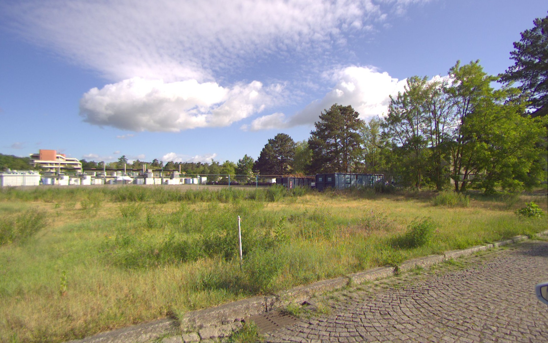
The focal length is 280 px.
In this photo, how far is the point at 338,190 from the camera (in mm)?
21362

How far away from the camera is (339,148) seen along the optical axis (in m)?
59.3

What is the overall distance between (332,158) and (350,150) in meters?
4.10

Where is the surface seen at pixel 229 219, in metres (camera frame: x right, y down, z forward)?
(-1.32, 1.25, 8.00)

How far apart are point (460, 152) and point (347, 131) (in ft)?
134

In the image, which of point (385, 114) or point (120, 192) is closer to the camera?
point (120, 192)

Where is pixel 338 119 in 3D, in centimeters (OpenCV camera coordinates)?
(1421, -1189, 6400)

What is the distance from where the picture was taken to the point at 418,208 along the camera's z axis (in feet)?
42.9

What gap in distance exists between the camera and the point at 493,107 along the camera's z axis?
21.4 metres

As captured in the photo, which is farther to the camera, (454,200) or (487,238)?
(454,200)

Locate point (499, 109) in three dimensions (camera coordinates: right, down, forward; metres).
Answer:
(15.58, -4.29, 19.62)

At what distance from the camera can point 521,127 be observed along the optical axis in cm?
1773

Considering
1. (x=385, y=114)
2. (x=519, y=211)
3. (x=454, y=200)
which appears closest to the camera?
(x=519, y=211)

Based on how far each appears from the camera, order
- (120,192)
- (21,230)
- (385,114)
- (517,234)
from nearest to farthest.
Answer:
1. (21,230)
2. (517,234)
3. (120,192)
4. (385,114)

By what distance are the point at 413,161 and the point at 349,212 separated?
13.6 m

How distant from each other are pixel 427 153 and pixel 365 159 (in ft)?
115

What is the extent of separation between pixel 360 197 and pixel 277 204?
20.7 feet

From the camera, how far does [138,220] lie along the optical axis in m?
8.16

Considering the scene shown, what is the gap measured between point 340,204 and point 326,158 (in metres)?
48.1

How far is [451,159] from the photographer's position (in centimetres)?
2259

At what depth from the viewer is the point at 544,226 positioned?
28.3 feet

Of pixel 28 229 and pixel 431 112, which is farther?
pixel 431 112

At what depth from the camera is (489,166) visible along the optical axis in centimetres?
2053
